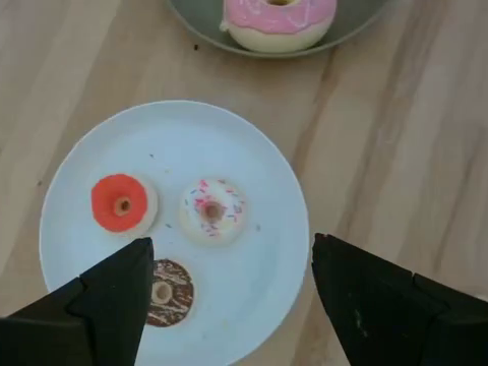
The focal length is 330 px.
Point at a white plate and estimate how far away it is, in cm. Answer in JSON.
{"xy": [75, 193], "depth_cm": 26.1}
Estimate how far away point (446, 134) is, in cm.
25.8
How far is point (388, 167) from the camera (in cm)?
25.8
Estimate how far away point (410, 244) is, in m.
0.246
